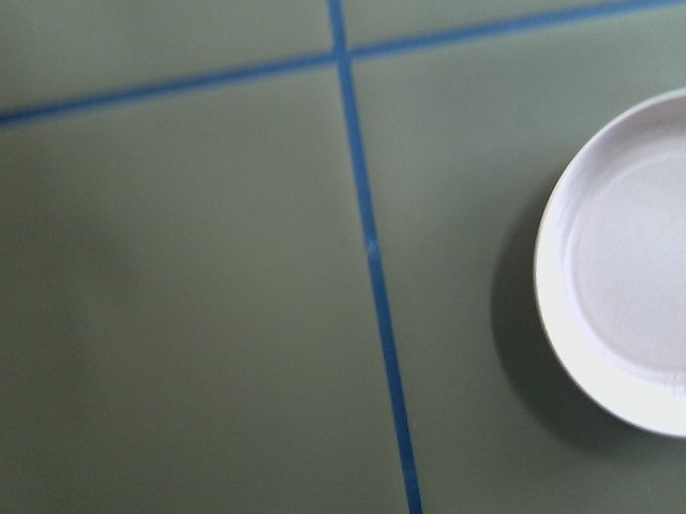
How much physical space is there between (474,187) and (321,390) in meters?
0.184

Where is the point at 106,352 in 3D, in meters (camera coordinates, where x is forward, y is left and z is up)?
(0.366, 0.174, -0.068)

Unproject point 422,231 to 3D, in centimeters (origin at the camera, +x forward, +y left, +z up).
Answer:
(35.9, -5.7, 2.0)

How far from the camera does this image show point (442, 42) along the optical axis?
352mm

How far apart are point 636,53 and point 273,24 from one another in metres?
0.258

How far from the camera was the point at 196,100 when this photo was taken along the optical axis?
0.357 metres

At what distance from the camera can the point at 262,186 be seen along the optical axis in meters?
0.359

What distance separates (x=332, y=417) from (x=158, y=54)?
291 mm

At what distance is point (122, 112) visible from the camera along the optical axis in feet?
1.174

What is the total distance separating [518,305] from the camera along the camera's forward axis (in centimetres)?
36.1

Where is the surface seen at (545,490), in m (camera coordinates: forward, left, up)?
(0.366, -0.148, -0.170)

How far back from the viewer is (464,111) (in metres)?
0.355

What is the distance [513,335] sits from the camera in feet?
1.188

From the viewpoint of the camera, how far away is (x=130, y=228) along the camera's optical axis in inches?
14.25

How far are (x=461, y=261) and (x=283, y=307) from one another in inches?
5.24

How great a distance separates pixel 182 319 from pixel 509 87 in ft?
0.946

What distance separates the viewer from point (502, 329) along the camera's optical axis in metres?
0.362

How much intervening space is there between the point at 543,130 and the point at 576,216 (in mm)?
66
